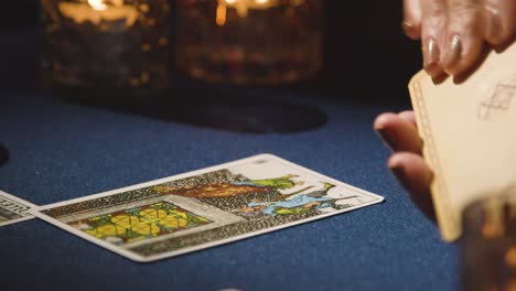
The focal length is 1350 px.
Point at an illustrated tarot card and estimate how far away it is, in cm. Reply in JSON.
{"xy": [205, 207], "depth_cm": 53.9}
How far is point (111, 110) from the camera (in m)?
0.71
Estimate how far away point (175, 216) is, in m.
0.53
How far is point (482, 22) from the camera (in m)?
0.49
